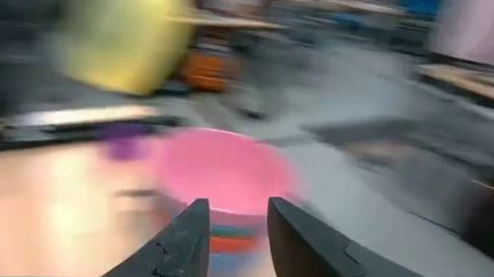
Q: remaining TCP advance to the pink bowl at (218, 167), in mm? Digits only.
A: 265
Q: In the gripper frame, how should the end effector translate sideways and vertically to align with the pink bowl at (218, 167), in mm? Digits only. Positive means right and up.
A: [5, -95]
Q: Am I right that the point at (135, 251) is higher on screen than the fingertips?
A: no
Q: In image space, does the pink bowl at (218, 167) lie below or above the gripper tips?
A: above
